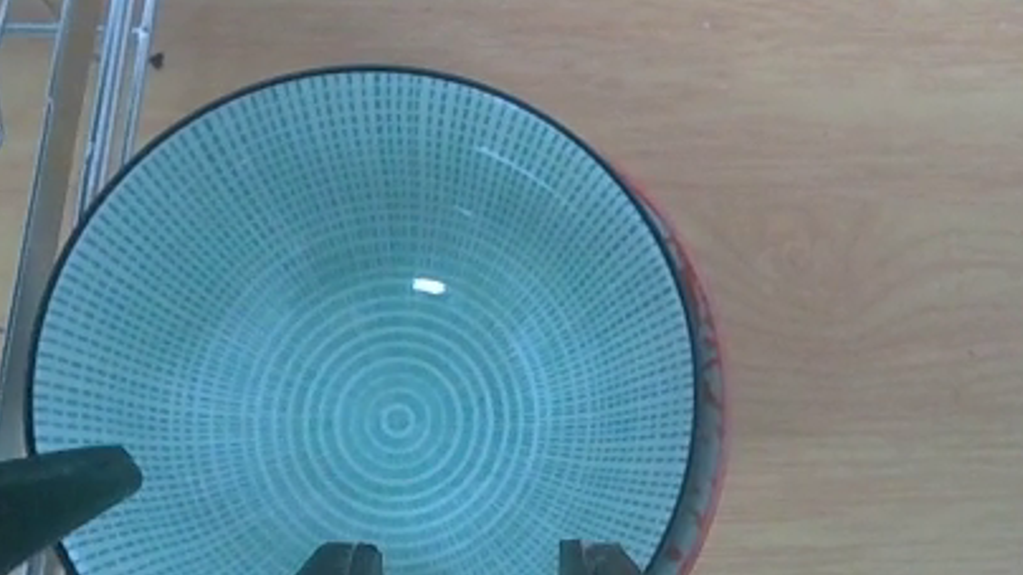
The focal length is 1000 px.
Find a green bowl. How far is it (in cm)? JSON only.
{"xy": [373, 383], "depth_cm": 20.9}
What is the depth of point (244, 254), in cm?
19.5
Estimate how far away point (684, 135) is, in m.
0.302
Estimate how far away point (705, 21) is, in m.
0.314
